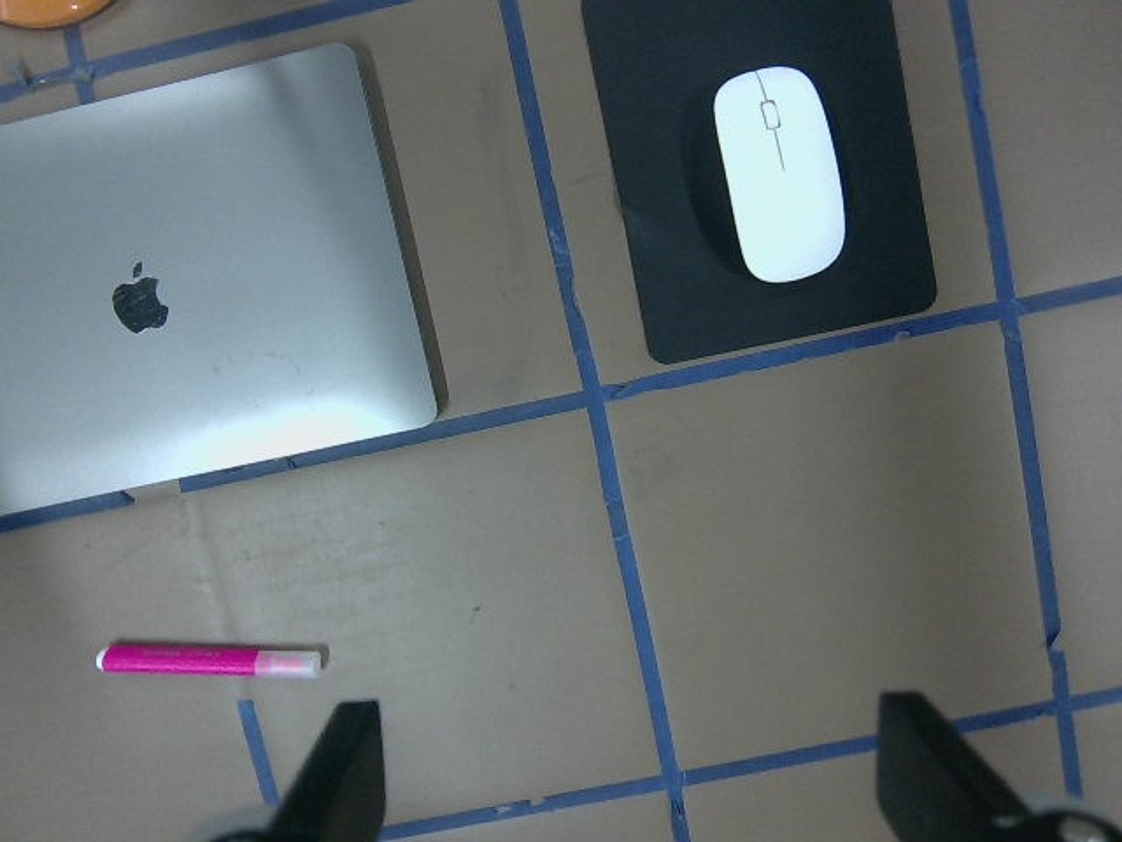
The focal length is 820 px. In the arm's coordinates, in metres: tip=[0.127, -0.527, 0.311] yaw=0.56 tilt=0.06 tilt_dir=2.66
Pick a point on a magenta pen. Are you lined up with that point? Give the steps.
Magenta pen: at (123, 656)
Where the gripper would land: (604, 488)
Error right in the picture ~ -0.292 m
Error up in the picture ~ -0.097 m
Picture right, in the arm's axes = (cos(yaw), sin(yaw)) = (cos(0.56), sin(0.56)) = (0.847, 0.531)
Picture up, in the arm's axes = (-sin(yaw), cos(yaw)) = (-0.531, 0.847)
Move = error right * picture right + error up * picture up = -0.292 * (0.847, 0.531) + (-0.097) * (-0.531, 0.847) = (-0.196, -0.237) m
New position = tip + move = (0.127, -0.527) + (-0.196, -0.237) = (-0.069, -0.764) m
Distance to move = sqrt((-0.196)**2 + (-0.237)**2) = 0.308 m
Lined up (within 0.02 m)? 0.308 >= 0.02, so no
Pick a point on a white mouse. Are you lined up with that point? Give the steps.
White mouse: at (774, 132)
Where the gripper would land: (604, 488)
Error right in the picture ~ 0.092 m
Error up in the picture ~ 0.190 m
Picture right, in the arm's axes = (cos(yaw), sin(yaw)) = (cos(0.56), sin(0.56)) = (0.847, 0.531)
Picture up, in the arm's axes = (-sin(yaw), cos(yaw)) = (-0.531, 0.847)
Move = error right * picture right + error up * picture up = 0.092 * (0.847, 0.531) + 0.190 * (-0.531, 0.847) = (-0.023, 0.210) m
New position = tip + move = (0.127, -0.527) + (-0.023, 0.210) = (0.104, -0.317) m
Distance to move = sqrt((-0.023)**2 + 0.210**2) = 0.211 m
Lined up (within 0.02 m)? 0.211 >= 0.02, so no
